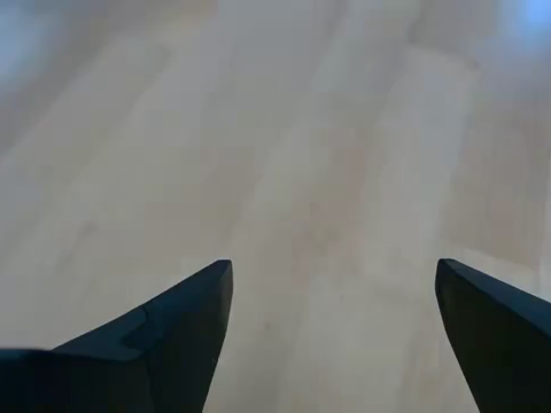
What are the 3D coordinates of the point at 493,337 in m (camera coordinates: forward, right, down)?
(0.075, 0.046, 0.028)

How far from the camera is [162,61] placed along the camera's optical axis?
24.4 cm

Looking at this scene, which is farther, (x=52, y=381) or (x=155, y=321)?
(x=155, y=321)

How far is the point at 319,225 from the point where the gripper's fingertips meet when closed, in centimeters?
7.6

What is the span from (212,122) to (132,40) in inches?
3.73

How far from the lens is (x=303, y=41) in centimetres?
24.7

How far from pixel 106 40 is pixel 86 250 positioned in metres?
0.15

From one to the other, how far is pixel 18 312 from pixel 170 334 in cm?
14.3

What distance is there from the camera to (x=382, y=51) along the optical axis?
23.9 cm

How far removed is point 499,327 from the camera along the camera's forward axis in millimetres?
73

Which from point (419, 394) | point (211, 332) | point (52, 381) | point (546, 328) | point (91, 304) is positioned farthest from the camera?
point (91, 304)

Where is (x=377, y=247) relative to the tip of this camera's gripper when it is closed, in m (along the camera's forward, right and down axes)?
(0.068, 0.033, -0.001)

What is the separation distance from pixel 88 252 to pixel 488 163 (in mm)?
211

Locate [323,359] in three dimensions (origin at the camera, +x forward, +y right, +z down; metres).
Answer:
(0.154, 0.020, 0.064)

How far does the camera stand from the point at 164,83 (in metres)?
0.23

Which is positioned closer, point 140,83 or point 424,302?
point 424,302

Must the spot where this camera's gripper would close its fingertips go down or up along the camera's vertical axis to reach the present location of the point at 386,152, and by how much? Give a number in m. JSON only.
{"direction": "up", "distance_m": 0.050}

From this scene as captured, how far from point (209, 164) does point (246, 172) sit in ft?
0.07

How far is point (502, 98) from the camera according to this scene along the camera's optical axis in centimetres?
21.6

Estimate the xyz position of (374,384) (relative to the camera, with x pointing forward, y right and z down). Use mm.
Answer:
(148, 41, 73)

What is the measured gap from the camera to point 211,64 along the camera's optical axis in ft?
0.79

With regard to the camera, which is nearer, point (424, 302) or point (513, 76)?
point (424, 302)

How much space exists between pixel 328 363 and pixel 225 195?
95mm

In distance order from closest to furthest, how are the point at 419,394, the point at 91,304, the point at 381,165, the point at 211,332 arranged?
1. the point at 211,332
2. the point at 419,394
3. the point at 91,304
4. the point at 381,165

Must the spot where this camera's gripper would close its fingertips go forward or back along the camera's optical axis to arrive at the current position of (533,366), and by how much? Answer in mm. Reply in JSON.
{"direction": "back", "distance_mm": 45}

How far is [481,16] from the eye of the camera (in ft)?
0.82

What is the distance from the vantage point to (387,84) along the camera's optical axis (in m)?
0.23
